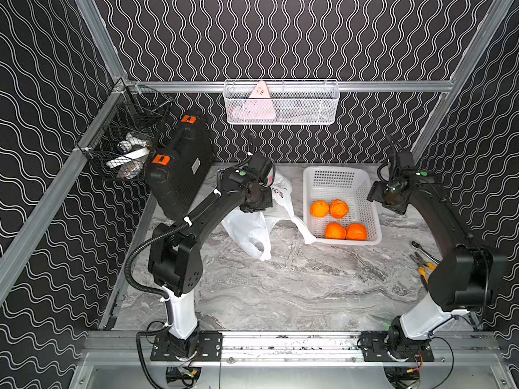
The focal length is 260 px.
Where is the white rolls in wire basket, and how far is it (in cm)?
(134, 151), 76.4 cm
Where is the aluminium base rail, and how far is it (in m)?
(237, 348), 0.770 m
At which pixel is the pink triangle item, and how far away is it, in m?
(259, 105), 0.880 m
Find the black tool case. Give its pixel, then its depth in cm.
(176, 175), 89.8 cm
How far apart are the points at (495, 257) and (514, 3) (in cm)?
76.4
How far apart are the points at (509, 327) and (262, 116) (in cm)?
96.1
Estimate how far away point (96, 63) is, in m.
0.822
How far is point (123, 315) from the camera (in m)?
0.824
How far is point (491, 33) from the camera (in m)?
0.798
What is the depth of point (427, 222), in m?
0.558
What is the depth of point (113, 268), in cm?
90.5
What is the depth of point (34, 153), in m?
0.596
